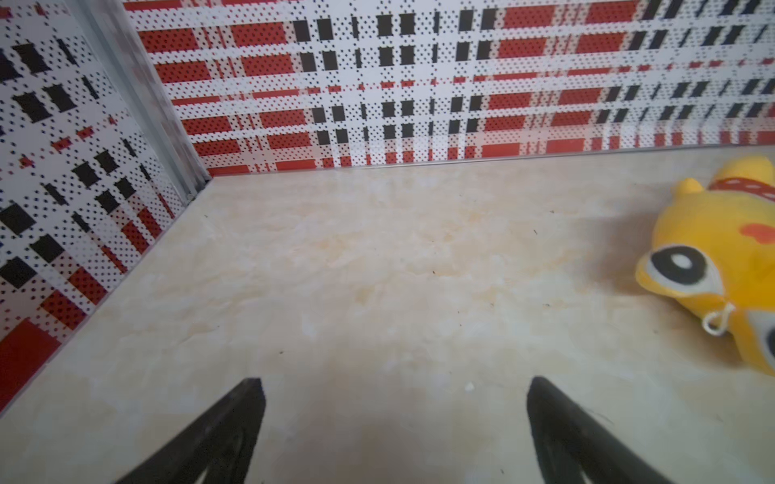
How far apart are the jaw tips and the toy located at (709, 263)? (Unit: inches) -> Roughly 9.5 inches.
